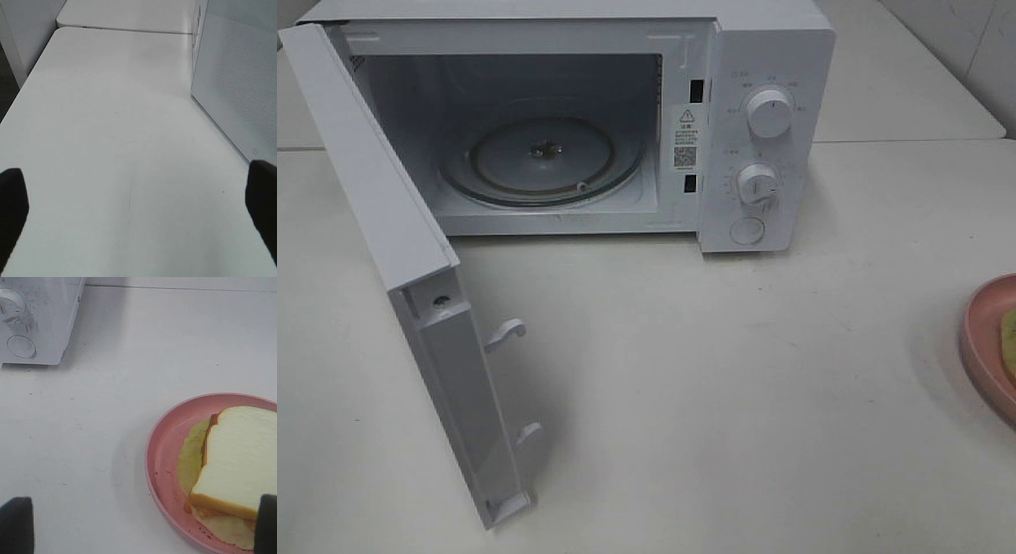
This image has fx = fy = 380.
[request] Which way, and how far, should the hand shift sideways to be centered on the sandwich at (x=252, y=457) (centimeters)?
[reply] right by 11.1
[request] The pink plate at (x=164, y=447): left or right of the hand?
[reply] right
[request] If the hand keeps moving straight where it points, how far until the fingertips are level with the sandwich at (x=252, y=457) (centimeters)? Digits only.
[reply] 23.8
